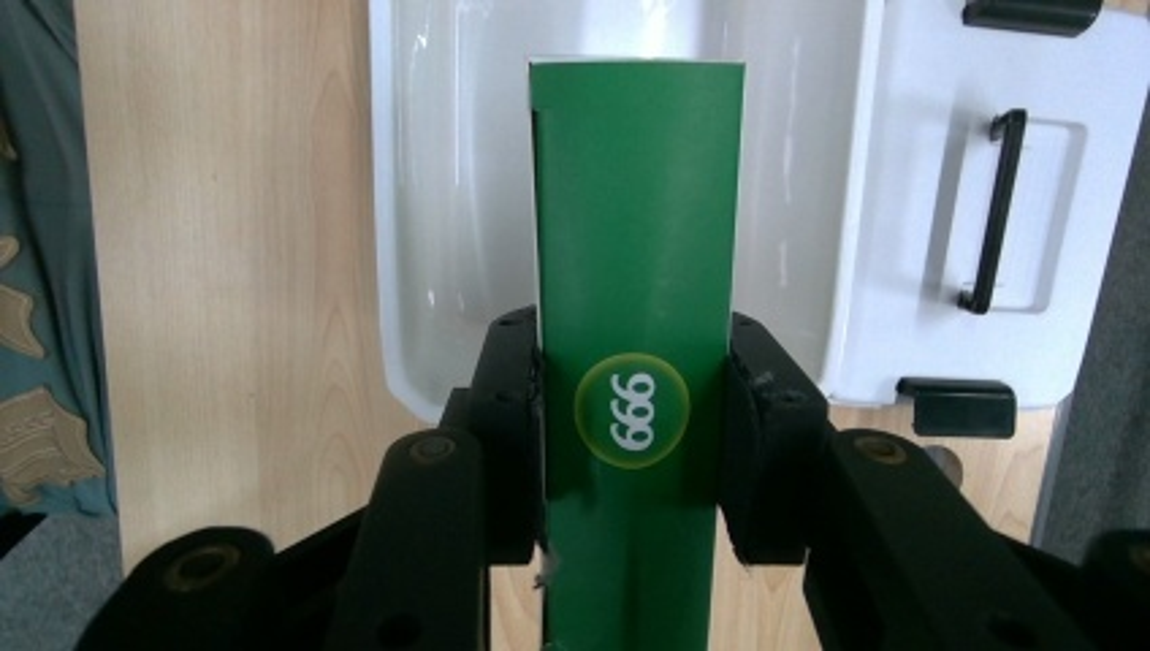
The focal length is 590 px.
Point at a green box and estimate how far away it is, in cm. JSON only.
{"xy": [636, 120], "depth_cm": 7.9}
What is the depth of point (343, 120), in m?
0.319
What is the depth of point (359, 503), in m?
0.362
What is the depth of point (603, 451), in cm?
9.0
